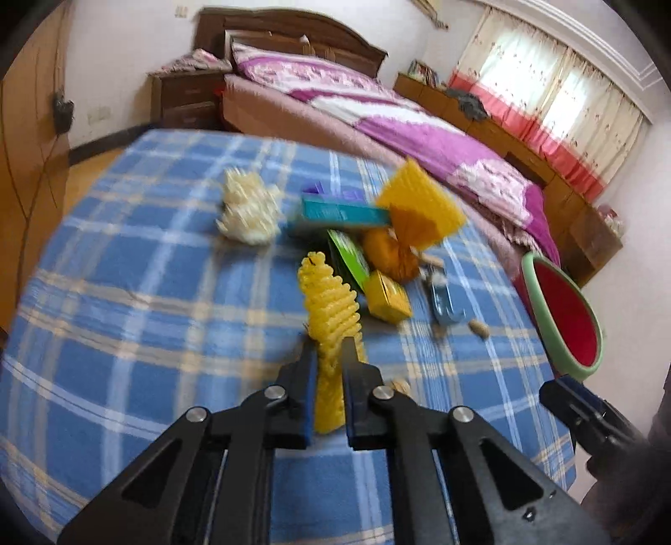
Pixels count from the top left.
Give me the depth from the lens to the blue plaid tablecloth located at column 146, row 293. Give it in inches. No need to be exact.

6 inches.

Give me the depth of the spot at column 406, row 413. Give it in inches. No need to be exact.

3 inches.

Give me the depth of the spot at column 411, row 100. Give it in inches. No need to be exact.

103 inches.

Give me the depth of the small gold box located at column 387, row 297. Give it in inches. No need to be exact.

7 inches.

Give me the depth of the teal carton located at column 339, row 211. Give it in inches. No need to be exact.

8 inches.

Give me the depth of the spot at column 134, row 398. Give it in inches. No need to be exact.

4 inches.

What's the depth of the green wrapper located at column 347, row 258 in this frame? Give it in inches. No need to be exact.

7 inches.

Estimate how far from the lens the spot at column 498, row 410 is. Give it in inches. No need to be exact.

7 inches.

